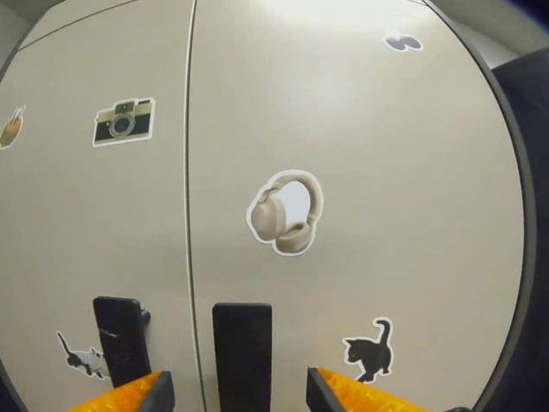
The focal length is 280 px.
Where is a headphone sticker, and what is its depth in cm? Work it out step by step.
Position in the image: (290, 238)
Opposite edges: (255, 194), (316, 224)
Size in the image = √((316 - 255)² + (224 - 194)²) = 68 px
Actual size ≈ 3.9 cm
Distance from the camera = focal length × actual size / size in the image = 280 × 3.9 / 68 = 16.1 cm
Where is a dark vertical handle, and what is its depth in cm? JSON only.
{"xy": [240, 395], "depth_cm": 14.4}
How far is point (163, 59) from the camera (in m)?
0.153
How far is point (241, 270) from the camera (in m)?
0.159
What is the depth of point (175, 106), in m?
0.156
